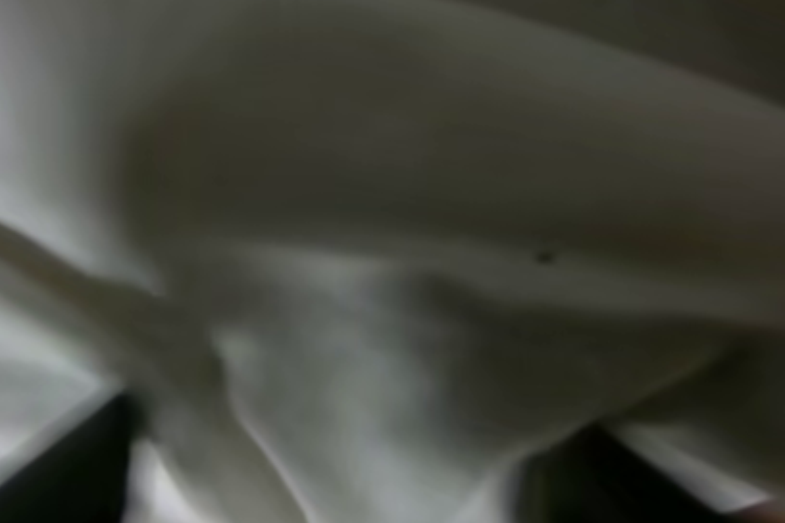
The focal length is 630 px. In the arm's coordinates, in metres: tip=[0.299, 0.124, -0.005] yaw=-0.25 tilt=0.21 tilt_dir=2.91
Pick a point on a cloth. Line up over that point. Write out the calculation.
Cloth: pixel (422, 229)
Going straight down, the gripper lands at: (339, 398)
Offset right in the picture ~ 0.011 m
Offset up in the picture ~ 0.033 m
Picture right, in the arm's axes = (cos(yaw), sin(yaw)) = (cos(-0.25), sin(-0.25)) = (0.969, -0.247)
Picture up, in the arm's axes = (-sin(yaw), cos(yaw)) = (0.247, 0.969)
Move = offset right * picture right + offset up * picture up = 0.011 * (0.969, -0.247) + 0.033 * (0.247, 0.969) = (0.019, 0.029) m
Target = tip + move = (0.299, 0.124) + (0.019, 0.029) = (0.318, 0.153) m
Length of the move = sqrt(0.019**2 + 0.029**2) = 0.035 m
Lined up to begin with (within 0.02 m)? 0.035 >= 0.02, so no
